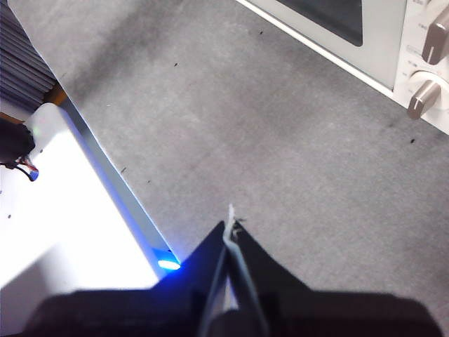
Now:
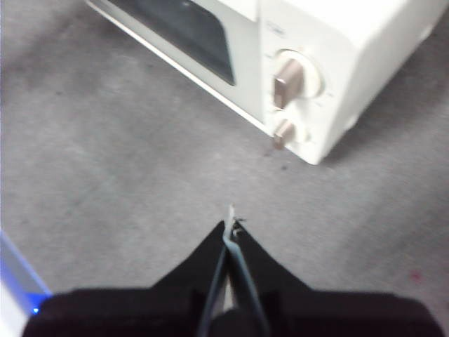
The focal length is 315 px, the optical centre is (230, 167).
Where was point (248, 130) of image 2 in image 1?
[369, 97]
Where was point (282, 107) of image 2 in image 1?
[433, 62]
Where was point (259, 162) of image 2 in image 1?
[380, 133]
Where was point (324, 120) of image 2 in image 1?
out of view
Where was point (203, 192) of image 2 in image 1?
[313, 163]
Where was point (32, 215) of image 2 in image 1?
[154, 176]
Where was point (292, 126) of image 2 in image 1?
[437, 89]
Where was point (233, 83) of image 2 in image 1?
[360, 43]
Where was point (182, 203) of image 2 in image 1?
[291, 173]
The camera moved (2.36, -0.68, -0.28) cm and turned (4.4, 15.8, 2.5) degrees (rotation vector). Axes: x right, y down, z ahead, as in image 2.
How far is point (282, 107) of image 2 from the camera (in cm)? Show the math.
In image 1: (433, 62)
Lens distortion: small
Without the rotation = (433, 62) rotated by (-4.4, -15.8, -2.5) degrees = (320, 93)
Parallax in x = 320 − 282 = 38 px
Pixels from centre = 320 − 230 = 90 px
Depth = (focal length × move right − pixels from centre × move ahead) ÷ parallax = (315 × 2.36 − 90 × (-0.28)) ÷ 38 = (743.4 − (-25.2)) ÷ 38 = 768.6 ÷ 38 = 20.2 cm
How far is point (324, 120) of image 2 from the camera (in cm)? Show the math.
In image 1: out of view, so can't triangulate
Estimated depth ≈ 22.1 cm
